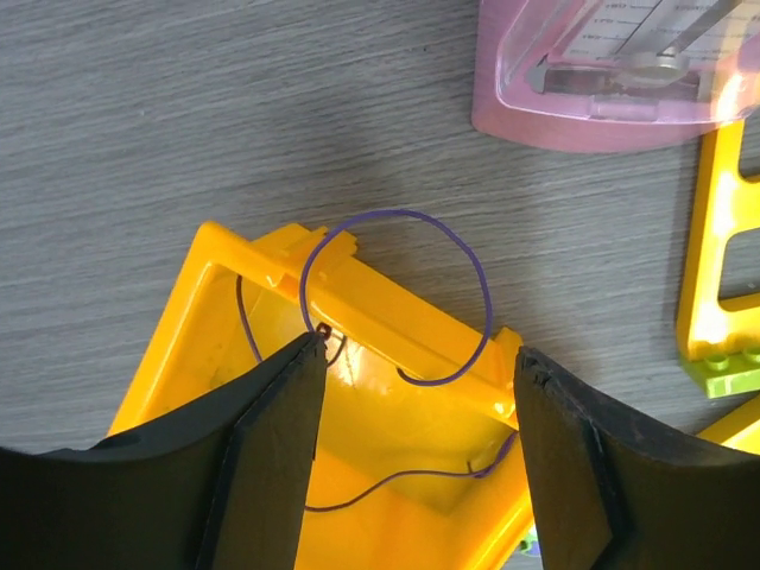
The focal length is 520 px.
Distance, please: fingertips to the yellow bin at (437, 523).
0.158 meters
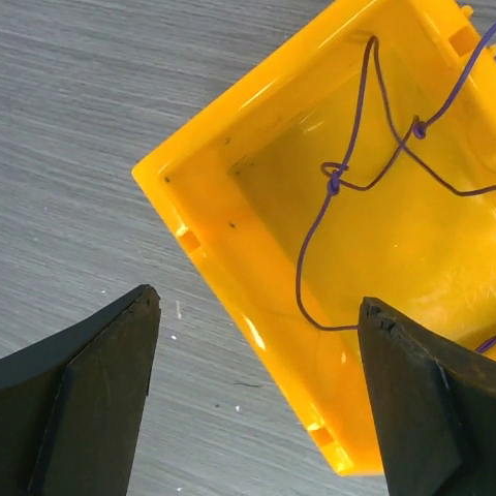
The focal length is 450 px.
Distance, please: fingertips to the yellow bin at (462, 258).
0.119 meters
